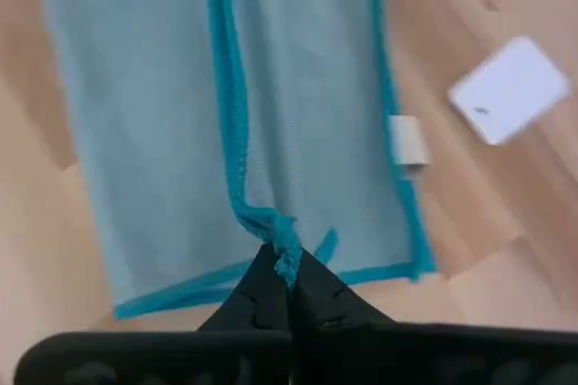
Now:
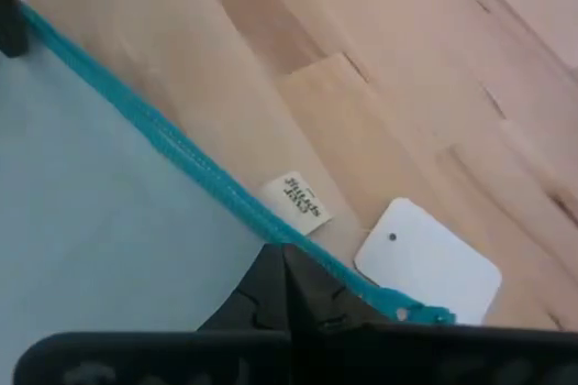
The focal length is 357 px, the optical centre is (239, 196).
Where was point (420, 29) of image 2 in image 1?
out of view
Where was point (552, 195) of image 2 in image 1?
out of view
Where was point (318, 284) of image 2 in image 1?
on the gripper
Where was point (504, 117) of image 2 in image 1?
out of view
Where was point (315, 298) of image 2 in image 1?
on the gripper
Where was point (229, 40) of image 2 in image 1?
out of view
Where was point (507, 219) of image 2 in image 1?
out of view
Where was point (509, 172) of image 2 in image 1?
out of view
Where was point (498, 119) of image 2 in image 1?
out of view
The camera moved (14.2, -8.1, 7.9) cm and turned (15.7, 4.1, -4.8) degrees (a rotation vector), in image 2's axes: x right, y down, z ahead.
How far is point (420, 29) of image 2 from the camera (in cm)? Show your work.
Match in image 1: out of view, so can't triangulate
Estimated depth ≈ 16.8 cm
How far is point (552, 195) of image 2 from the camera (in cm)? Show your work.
Match in image 1: out of view, so can't triangulate
Estimated depth ≈ 14.4 cm
